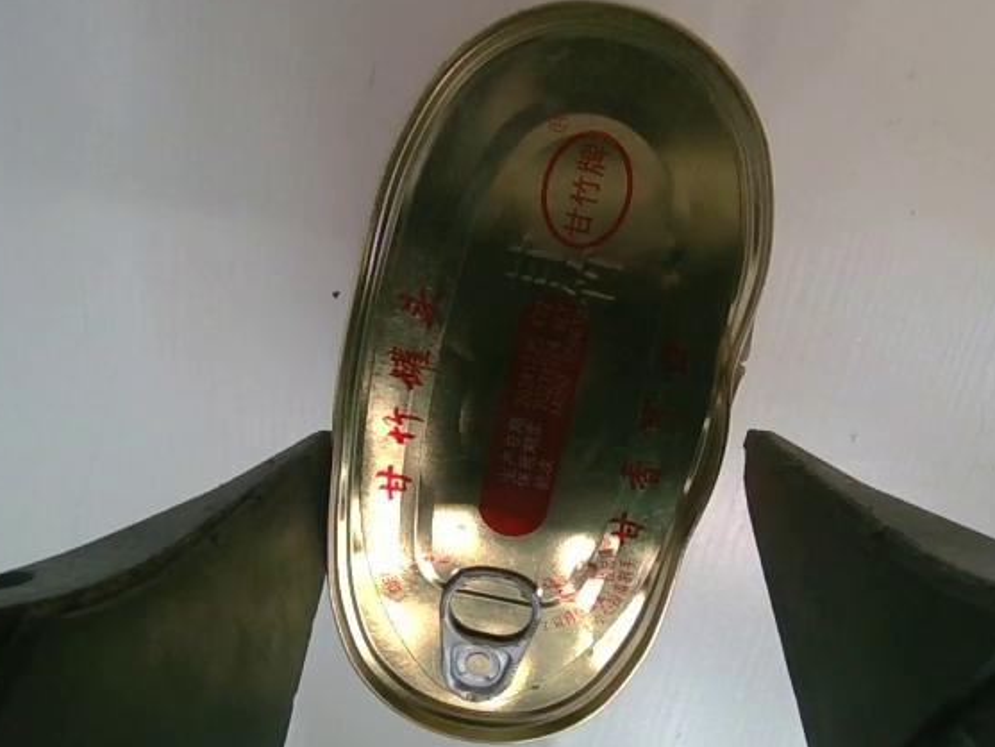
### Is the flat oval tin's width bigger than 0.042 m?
yep

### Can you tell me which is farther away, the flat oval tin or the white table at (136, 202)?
the white table

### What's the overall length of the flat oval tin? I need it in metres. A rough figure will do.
0.15 m

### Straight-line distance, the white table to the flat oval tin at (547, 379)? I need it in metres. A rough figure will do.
0.15 m

